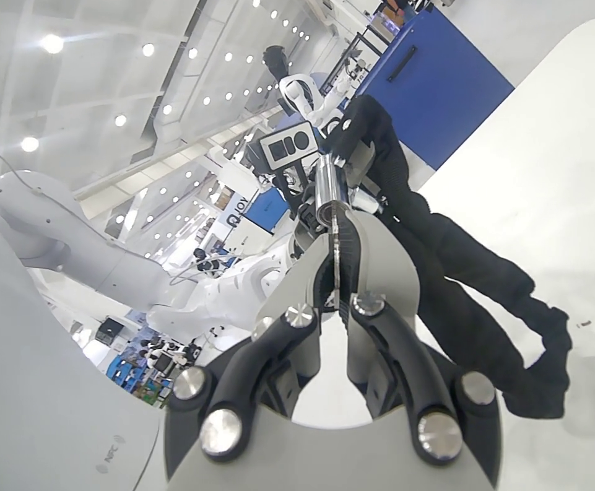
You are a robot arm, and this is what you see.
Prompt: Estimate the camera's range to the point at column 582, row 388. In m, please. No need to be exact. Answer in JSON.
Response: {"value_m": 0.21}

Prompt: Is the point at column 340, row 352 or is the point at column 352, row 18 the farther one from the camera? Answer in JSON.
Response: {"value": "point at column 352, row 18"}

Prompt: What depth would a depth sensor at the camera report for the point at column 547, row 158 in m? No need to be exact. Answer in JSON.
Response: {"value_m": 0.38}

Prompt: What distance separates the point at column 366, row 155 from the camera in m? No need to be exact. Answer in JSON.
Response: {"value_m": 0.18}

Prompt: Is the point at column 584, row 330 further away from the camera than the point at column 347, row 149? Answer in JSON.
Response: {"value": true}

